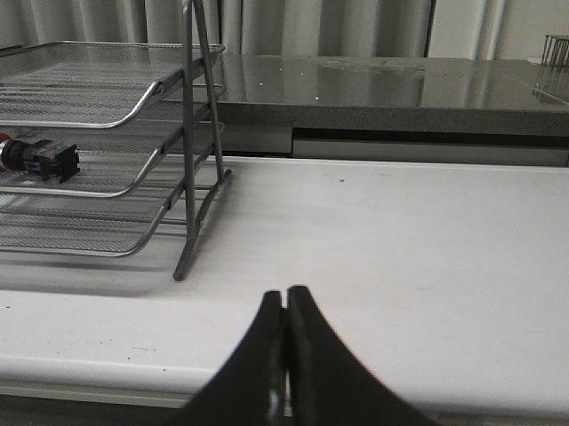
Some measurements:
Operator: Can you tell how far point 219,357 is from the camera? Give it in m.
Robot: 0.350 meters from the camera.
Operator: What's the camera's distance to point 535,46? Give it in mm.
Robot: Estimated at 1443 millimeters.
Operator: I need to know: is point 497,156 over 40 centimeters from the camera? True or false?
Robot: True.
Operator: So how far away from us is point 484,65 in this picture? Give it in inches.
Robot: It's about 43.2 inches away.
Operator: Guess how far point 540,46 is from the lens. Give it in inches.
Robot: Somewhere near 52.6 inches.
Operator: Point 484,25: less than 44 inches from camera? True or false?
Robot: False.
